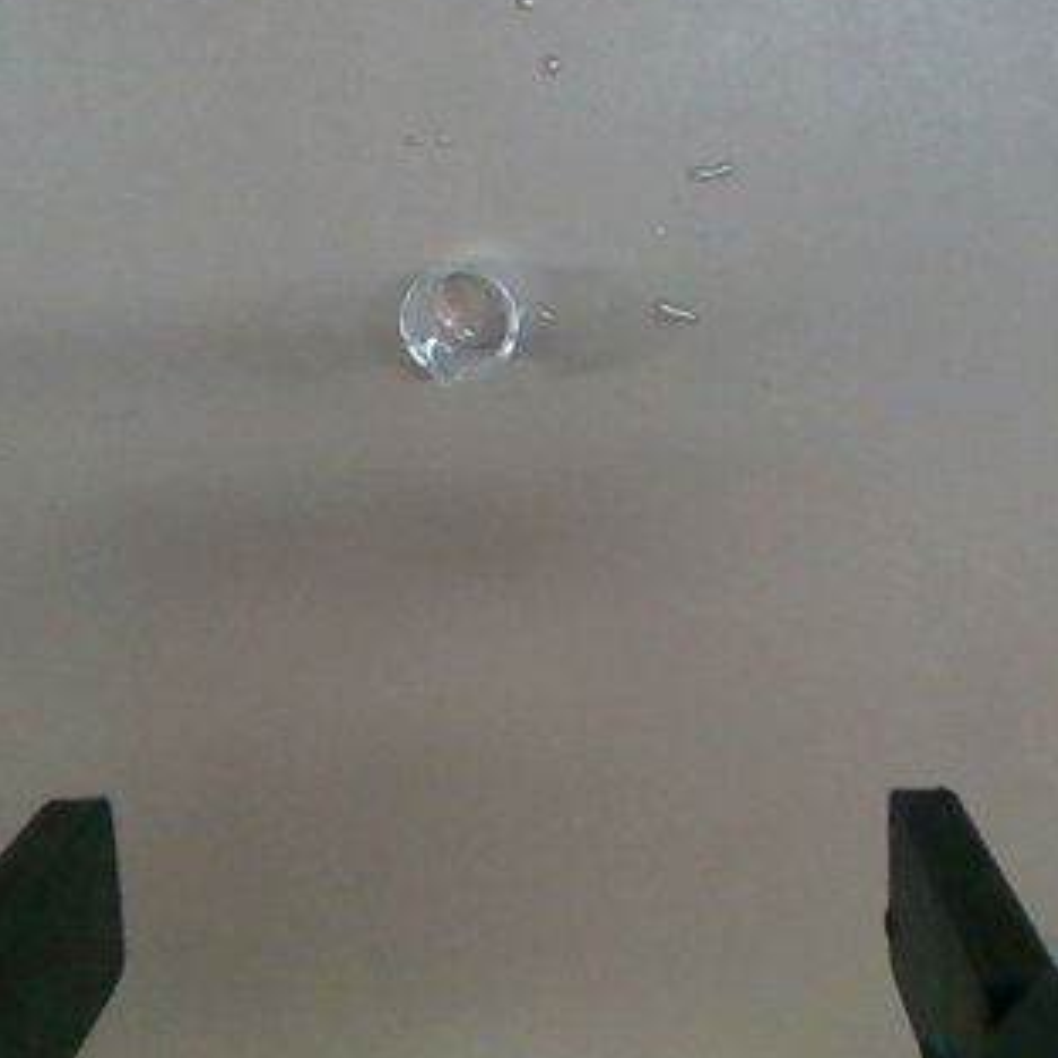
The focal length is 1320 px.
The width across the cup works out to 6.0 cm.
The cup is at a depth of 62.2 cm.
